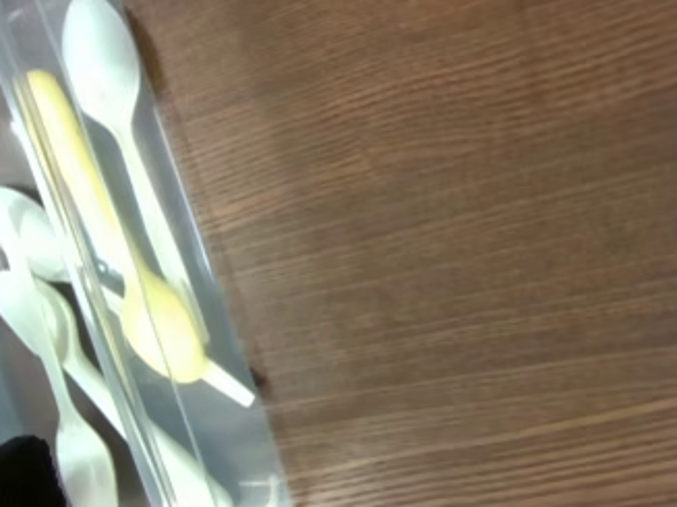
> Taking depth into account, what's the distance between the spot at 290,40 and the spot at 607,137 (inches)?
5 in.
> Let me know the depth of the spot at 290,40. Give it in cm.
29 cm.
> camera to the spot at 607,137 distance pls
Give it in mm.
255 mm.
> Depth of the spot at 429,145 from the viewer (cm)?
28 cm.
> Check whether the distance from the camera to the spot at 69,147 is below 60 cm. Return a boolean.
True
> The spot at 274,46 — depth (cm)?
29 cm.
